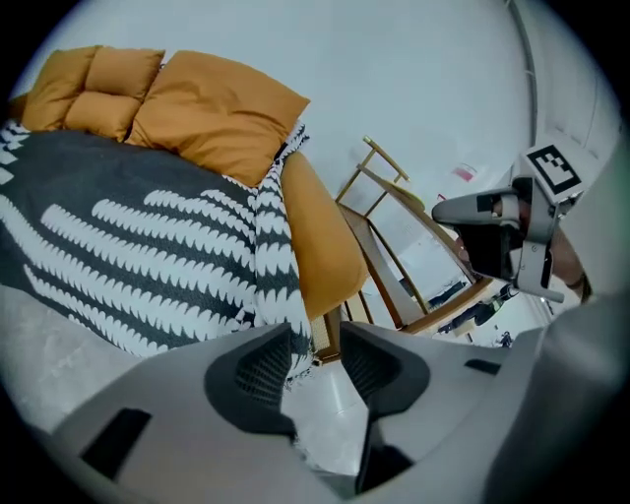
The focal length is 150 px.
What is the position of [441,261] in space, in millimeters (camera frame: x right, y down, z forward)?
(1064, 79, 1035)

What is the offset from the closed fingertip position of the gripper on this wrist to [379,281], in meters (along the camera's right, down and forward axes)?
(0.183, 0.033, 0.308)

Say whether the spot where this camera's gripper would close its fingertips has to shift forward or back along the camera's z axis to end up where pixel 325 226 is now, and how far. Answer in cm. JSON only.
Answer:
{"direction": "forward", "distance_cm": 11.3}

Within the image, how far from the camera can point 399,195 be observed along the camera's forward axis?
408 mm

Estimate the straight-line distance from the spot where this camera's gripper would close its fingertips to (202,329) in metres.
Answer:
0.165

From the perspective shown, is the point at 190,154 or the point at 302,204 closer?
the point at 302,204

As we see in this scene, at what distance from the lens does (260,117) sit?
33.6cm

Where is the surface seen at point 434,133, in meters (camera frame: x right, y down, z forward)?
(0.701, -0.699, 0.591)

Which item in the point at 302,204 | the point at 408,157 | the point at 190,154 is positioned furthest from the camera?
the point at 408,157

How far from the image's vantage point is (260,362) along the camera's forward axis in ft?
0.243

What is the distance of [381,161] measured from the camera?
723 mm

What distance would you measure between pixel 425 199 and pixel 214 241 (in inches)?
45.11

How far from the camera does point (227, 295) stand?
7.74 inches

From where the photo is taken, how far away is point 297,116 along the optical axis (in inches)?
15.58

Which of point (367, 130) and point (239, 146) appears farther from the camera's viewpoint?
point (367, 130)

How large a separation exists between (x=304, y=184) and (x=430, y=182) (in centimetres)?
100.4

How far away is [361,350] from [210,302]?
199 millimetres

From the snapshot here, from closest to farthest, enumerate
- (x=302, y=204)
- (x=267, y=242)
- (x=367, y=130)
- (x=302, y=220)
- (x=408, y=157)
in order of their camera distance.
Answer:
(x=267, y=242) → (x=302, y=220) → (x=302, y=204) → (x=367, y=130) → (x=408, y=157)

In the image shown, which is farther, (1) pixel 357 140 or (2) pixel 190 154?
(1) pixel 357 140

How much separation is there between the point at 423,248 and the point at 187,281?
1.112 m

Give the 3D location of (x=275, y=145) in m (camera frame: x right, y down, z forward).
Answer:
(-0.124, -0.332, 0.397)

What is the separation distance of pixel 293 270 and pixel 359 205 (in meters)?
0.847

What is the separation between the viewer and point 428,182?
32.63 inches

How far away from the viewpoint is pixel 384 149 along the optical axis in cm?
66.0

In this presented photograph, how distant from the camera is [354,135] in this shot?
1.944 ft

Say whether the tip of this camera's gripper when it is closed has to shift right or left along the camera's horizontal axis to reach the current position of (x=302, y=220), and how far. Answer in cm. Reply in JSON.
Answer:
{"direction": "left", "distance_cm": 2.8}

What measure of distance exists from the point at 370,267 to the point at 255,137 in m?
0.527
